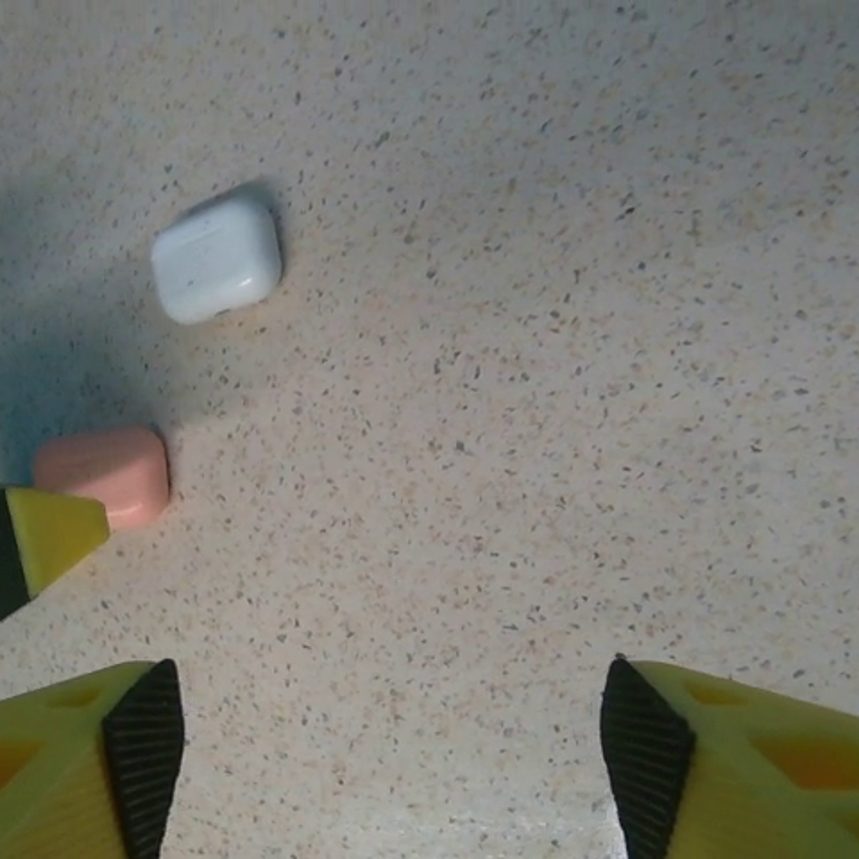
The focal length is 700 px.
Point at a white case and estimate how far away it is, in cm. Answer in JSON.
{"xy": [217, 255], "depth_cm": 28.7}
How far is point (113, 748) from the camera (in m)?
0.07
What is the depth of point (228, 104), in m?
0.31
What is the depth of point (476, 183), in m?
0.27
